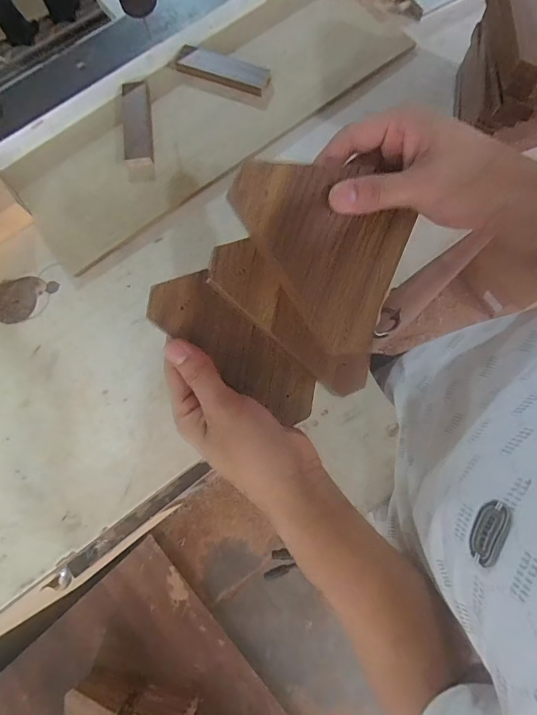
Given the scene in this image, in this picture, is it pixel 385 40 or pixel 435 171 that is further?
pixel 385 40

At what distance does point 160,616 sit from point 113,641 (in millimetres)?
142

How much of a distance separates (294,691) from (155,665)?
42.8 centimetres

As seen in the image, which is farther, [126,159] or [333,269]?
[126,159]

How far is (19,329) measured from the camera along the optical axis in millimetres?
434

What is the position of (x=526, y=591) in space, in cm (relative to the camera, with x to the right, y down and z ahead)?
(10.9, 9.9, 16.6)

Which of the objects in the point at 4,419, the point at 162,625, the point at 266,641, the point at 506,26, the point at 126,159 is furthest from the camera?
the point at 266,641

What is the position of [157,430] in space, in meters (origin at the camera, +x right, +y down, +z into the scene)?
(-0.114, 0.075, 0.403)

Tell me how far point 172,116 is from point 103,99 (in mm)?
88

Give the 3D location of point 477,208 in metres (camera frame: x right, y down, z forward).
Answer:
(0.138, -0.099, 0.262)

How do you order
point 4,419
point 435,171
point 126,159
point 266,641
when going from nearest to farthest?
point 435,171, point 4,419, point 126,159, point 266,641

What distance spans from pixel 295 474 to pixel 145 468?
20.1 cm

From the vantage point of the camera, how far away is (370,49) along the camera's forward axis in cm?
48.8

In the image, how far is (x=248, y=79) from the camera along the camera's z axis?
0.47 m

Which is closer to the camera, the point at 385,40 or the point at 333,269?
the point at 333,269

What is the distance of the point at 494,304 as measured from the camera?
1.35 meters

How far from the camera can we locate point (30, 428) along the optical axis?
0.41 metres

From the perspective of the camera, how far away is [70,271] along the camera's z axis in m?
0.44

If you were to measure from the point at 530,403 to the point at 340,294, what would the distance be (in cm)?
13.4

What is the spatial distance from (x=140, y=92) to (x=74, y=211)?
170 millimetres

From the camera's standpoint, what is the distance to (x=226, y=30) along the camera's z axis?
50.0 centimetres

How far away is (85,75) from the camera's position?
468 mm

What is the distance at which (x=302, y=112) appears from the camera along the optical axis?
48.1 centimetres
